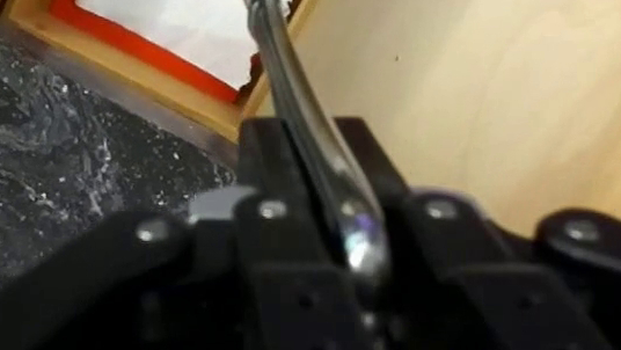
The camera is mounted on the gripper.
what is distance of the surface at (516, 248) to the camera
(in m) Reply in plain English. Answer: Approximately 0.136 m.
From where the camera is, is the surface at (34, 278) the more distant one compared to the surface at (296, 126)? Return a boolean. Answer: false
Looking at this photo, what's the depth of the surface at (61, 166)? (in m) Reply in plain English. Answer: It's 0.386 m away.
please estimate depth for the surface at (154, 46)
(in m) Reply in plain English. Answer: 0.510 m, roughly.
Give the 3D distance separating the surface at (296, 126) and the surface at (516, 248). (in m) Reply in plain English. Answer: I'd say 0.044 m.
the camera and the surface at (97, 107) less than 0.2 m apart? Return a boolean. Answer: false
Depth estimate for the surface at (183, 79), please. (in m) Reply in plain English. Answer: I'd estimate 0.511 m.
